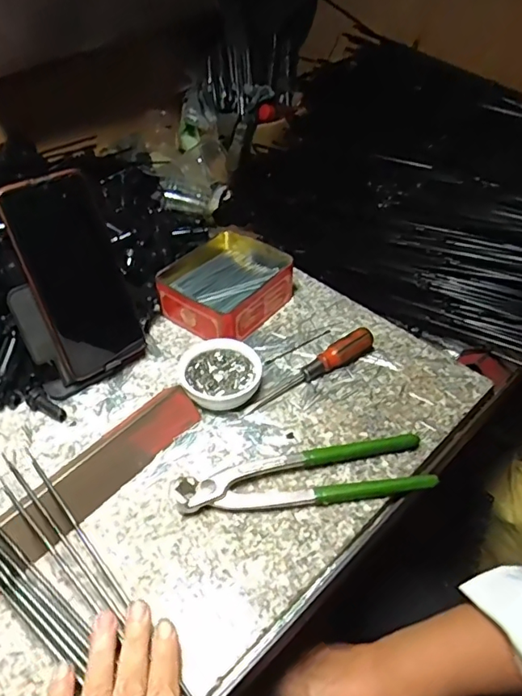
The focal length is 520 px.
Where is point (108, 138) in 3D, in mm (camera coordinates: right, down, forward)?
(-216, -297, 737)

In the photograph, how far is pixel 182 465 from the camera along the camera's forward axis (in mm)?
421

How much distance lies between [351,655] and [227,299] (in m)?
0.33

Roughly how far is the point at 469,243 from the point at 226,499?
0.39 meters

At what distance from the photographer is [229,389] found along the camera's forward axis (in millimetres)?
465

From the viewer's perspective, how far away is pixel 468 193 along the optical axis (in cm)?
58.6

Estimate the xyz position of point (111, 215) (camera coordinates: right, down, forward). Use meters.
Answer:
(-0.172, -0.154, 0.601)

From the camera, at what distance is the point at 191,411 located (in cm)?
45.7

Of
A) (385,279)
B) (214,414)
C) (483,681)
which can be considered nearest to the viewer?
(483,681)

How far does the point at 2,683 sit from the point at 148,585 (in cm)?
9.7

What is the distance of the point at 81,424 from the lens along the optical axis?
452 mm

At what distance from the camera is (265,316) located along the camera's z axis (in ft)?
1.81

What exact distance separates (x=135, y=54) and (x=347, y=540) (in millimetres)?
631

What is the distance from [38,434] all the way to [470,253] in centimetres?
47.8

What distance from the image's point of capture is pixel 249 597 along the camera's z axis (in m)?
0.35

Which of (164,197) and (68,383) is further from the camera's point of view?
(164,197)

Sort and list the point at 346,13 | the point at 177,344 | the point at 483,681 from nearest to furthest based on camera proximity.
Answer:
the point at 483,681 < the point at 177,344 < the point at 346,13

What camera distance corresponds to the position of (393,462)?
42.7cm

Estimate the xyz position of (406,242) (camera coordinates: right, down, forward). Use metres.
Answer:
(0.170, -0.123, 0.606)

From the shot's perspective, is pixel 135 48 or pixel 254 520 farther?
pixel 135 48

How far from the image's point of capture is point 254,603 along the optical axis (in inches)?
13.59

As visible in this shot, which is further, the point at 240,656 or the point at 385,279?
the point at 385,279

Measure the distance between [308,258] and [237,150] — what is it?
19.2cm
